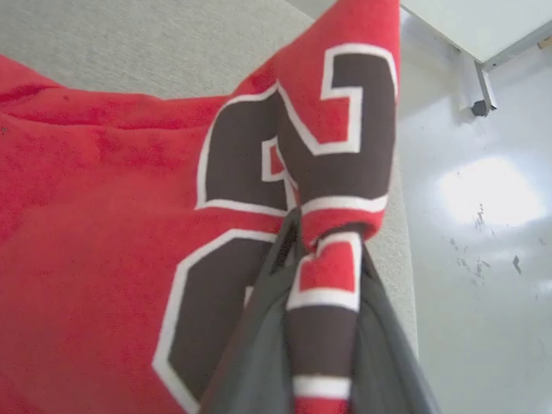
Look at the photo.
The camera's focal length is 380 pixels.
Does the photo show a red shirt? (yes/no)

Yes.

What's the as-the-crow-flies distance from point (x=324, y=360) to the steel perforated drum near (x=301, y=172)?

This photo doesn't show any steel perforated drum.

